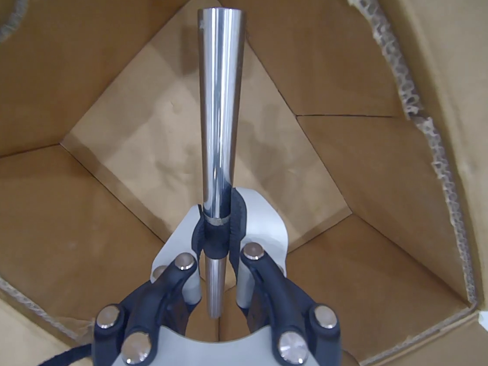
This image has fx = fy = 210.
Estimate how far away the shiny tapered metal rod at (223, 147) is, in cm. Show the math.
Physical size ≈ 11.8 cm
Edge pixels: (221, 7), (225, 256)
Size in the image = √((225 - 221)² + (256 - 7)²) = 249 px
Distance = focal length × physical size / size in the image = 210 × 11.8 / 249 = 10.0 cm
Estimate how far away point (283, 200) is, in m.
0.255
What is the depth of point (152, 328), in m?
0.063
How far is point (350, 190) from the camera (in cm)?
22.1
